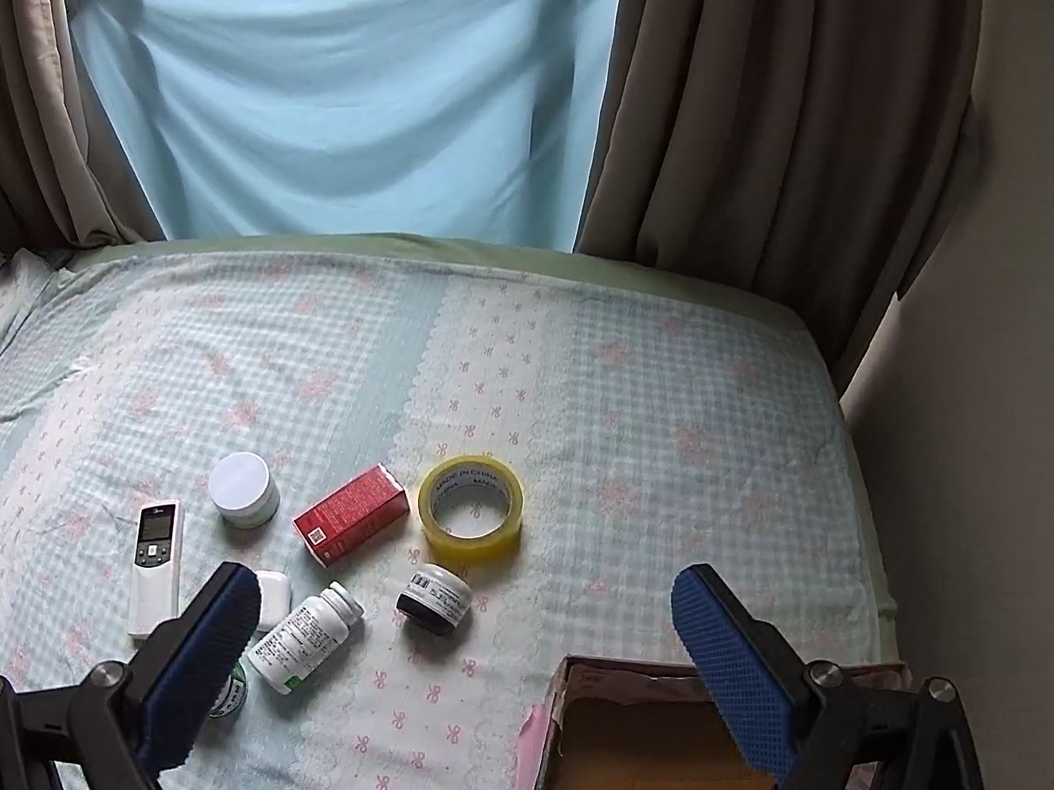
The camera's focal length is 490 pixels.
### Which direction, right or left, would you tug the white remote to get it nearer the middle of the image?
right

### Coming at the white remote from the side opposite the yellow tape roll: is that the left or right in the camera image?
left

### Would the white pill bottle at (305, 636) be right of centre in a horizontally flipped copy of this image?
yes

